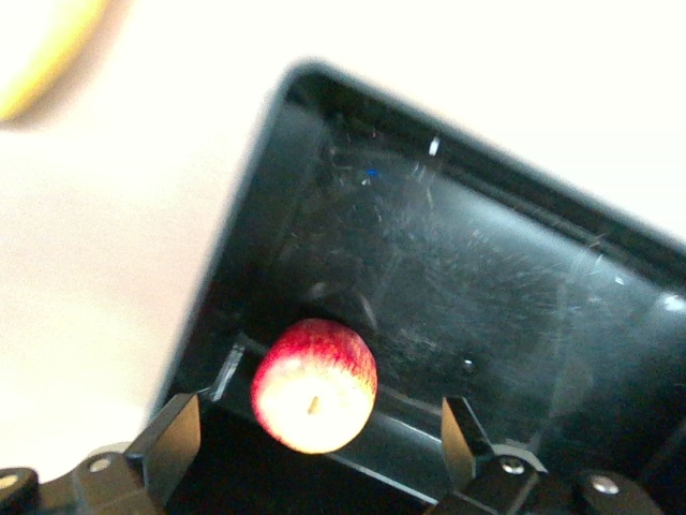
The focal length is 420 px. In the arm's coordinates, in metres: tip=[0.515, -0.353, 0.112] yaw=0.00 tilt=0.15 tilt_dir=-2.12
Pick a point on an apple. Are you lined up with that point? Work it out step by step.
Apple: pixel (315, 384)
Going straight down, the gripper lands at: (336, 349)
Offset right in the picture ≈ -0.011 m
Offset up in the picture ≈ -0.015 m
Picture right, in the arm's axes = (cos(yaw), sin(yaw)) = (cos(0.00), sin(0.00)) = (1.000, 0.000)
Picture up, in the arm's axes = (-sin(yaw), cos(yaw)) = (0.000, 1.000)
Move = offset right · picture right + offset up · picture up = -0.011 · (1.000, 0.000) + (-0.015) · (0.000, 1.000) = (-0.011, -0.015) m
Goal = tip + move = (0.515, -0.353) + (-0.011, -0.015) = (0.504, -0.368) m
Length of the move = √((-0.011)² + (-0.015)²) = 0.019 m
Lined up (within 0.02 m)? 0.019 < 0.02, so yes
